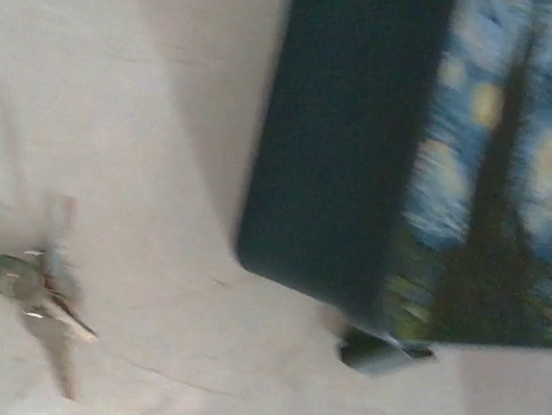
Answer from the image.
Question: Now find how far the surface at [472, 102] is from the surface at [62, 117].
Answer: 11.4 cm

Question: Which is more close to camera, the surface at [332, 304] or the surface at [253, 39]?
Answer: the surface at [332, 304]

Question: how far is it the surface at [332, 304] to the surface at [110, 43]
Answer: 10.3 cm

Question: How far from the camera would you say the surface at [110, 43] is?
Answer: 16.0 cm

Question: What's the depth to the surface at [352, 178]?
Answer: 15.1 cm

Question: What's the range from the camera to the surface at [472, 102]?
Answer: 14.4 cm

